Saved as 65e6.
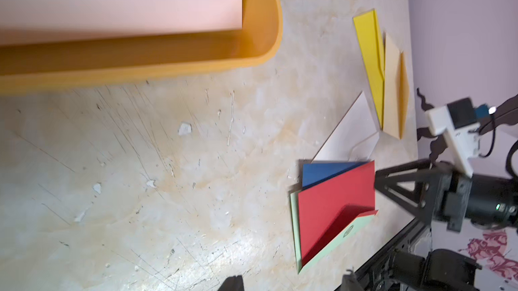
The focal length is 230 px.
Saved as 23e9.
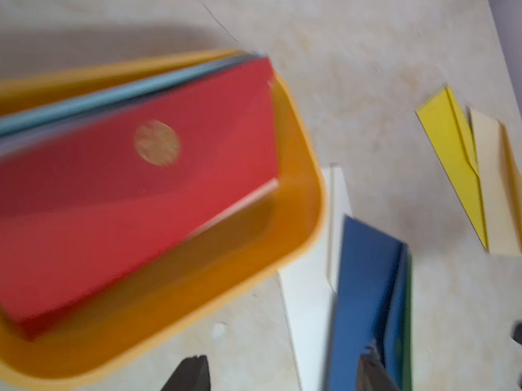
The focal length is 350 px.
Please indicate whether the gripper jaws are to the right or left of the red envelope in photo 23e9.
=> right
